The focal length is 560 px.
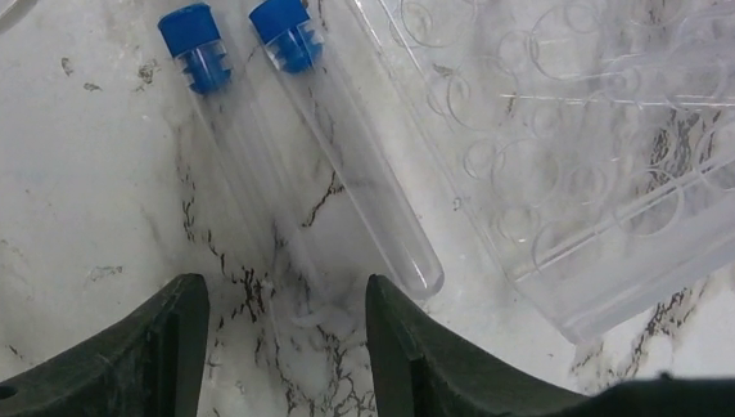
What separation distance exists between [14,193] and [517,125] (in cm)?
13.3

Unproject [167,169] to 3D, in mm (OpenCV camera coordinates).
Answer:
(-52, -10, 141)

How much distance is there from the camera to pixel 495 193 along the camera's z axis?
0.500ft

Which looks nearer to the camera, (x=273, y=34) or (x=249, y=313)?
(x=273, y=34)

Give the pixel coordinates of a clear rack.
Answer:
(580,95)

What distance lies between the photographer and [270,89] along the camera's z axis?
14.0 centimetres

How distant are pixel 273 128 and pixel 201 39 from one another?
1.09 inches

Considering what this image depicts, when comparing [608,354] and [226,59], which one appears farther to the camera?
[608,354]

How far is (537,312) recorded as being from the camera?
0.161 meters

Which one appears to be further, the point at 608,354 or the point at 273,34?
the point at 608,354

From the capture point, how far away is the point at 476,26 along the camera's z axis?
0.142m

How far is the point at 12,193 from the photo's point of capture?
0.138 meters

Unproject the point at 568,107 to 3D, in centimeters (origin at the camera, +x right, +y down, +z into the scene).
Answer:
(5.1, -2.6, 15.0)

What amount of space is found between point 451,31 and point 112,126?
0.293 ft

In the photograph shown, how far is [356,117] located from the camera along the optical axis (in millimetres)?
144

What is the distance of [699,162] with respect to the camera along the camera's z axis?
0.514 feet

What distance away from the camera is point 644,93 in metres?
0.151

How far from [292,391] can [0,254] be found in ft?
0.293
